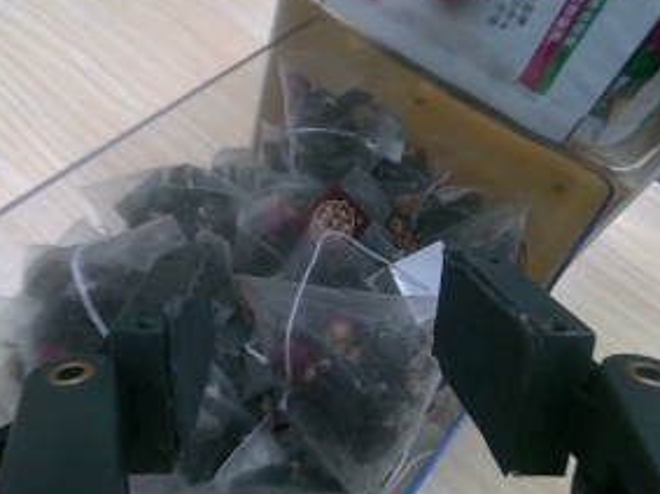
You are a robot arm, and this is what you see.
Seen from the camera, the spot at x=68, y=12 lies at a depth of 303 mm.
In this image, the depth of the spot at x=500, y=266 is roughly 94 mm.
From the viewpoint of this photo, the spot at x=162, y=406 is 69 mm away.
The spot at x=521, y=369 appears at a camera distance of 76 mm.
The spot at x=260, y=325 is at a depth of 147 mm.
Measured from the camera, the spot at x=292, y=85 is 179 mm away.
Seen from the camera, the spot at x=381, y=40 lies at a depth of 142 mm.
